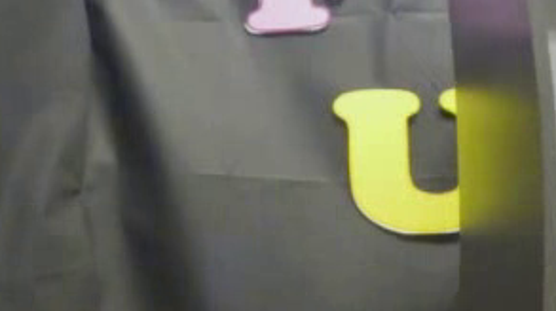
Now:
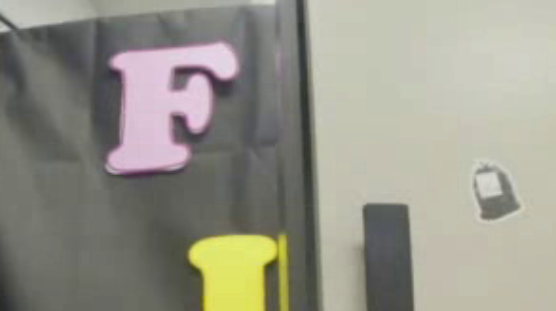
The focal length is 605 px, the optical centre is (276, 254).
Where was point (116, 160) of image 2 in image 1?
[257, 21]
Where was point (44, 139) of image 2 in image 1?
[182, 2]
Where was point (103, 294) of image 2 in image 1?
[253, 146]
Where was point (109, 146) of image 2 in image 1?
[248, 9]
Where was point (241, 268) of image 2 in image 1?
[385, 120]
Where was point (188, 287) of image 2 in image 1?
[333, 137]
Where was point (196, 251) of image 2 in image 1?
[340, 103]
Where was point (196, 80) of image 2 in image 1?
out of view
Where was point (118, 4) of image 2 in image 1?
out of view
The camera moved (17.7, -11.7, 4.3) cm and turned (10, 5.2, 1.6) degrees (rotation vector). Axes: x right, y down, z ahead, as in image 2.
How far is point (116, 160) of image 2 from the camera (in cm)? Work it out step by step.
In image 1: (257, 21)
Lens distortion: too large to triangulate
Depth by eye ≈ 123.6 cm
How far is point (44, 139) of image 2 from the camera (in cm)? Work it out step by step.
In image 1: (182, 2)
Lens distortion: too large to triangulate
Depth by eye ≈ 123.6 cm
